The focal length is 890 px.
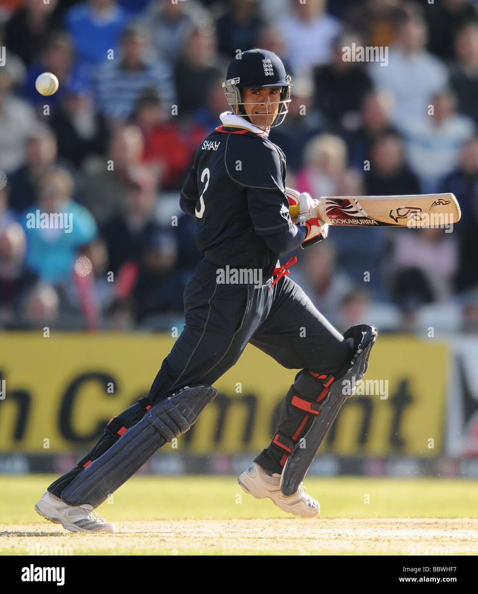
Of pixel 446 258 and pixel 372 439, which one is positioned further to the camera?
pixel 446 258

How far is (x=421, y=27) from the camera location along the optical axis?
35.7ft

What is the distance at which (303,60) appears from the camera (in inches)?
422

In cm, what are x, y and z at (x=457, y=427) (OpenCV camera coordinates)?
(204, 122, 836)

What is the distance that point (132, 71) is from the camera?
34.8 feet

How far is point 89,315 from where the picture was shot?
9.09 meters

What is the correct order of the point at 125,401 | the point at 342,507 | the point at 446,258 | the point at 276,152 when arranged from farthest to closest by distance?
the point at 446,258, the point at 125,401, the point at 342,507, the point at 276,152

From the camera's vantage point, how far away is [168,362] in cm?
476

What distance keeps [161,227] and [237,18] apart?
3167mm

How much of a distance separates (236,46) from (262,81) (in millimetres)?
6574

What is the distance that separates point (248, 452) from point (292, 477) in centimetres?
296

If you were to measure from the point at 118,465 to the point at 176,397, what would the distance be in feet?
1.49

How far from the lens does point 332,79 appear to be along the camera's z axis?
1051 cm

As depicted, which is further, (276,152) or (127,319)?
(127,319)

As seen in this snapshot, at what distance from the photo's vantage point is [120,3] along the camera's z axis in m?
11.1

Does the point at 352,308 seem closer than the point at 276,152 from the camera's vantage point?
No

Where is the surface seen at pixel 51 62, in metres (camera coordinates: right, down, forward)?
(-2.23, -2.79, 10.64)

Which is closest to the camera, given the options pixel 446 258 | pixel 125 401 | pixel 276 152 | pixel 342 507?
pixel 276 152

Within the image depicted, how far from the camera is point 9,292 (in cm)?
916

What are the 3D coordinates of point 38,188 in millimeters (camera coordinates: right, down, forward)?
(-2204, -1189, 9812)

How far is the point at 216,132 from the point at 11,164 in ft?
19.8

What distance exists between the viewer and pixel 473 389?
27.8 feet

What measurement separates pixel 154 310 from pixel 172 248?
0.69m
